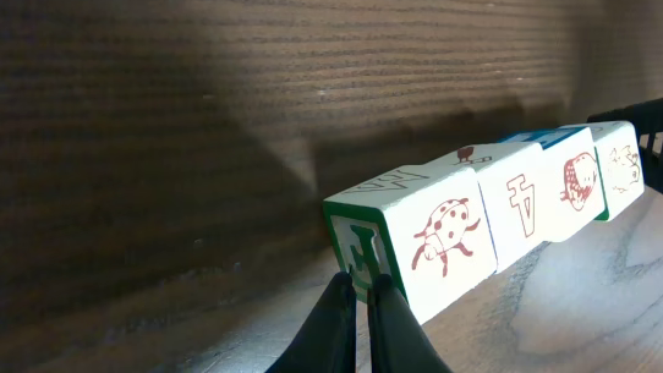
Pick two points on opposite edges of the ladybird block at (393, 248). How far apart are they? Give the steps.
Real span: about 4.1 cm
Opposite edges: (338, 264), (487, 223)
Span in the image = sqrt((487 - 338)^2 + (264 - 223)^2) = 155 px
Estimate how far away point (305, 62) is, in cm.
10.8
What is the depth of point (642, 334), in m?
0.213
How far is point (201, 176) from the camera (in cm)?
9.2
